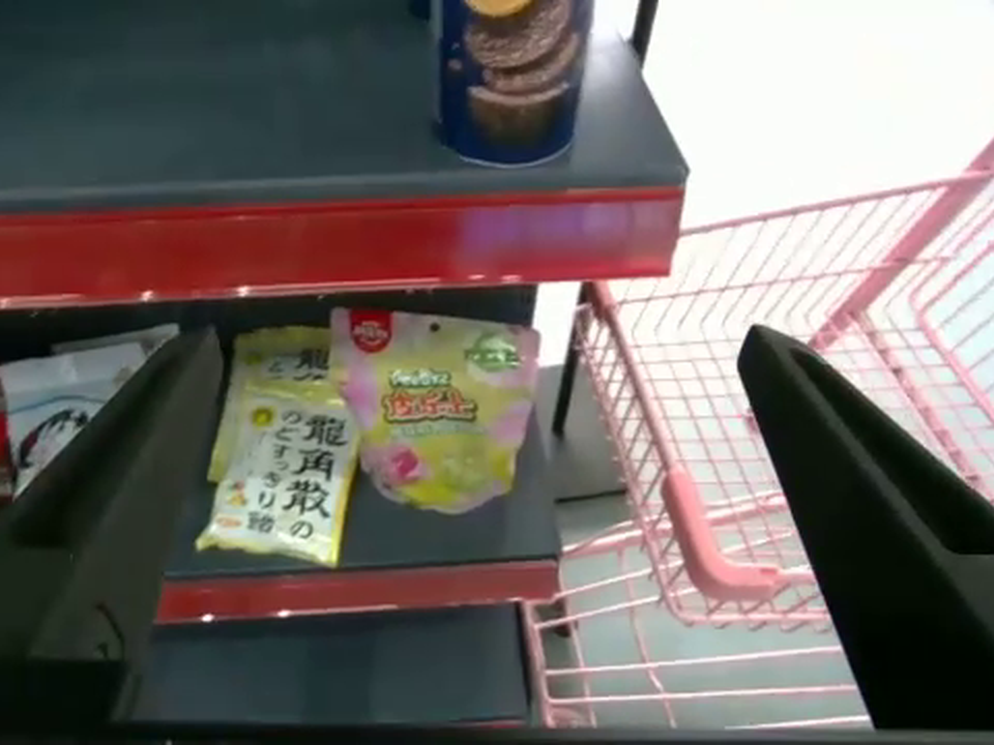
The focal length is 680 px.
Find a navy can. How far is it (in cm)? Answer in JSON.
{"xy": [512, 42], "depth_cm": 25.1}
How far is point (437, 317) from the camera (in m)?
0.542
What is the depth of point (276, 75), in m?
0.351
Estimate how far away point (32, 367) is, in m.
0.684
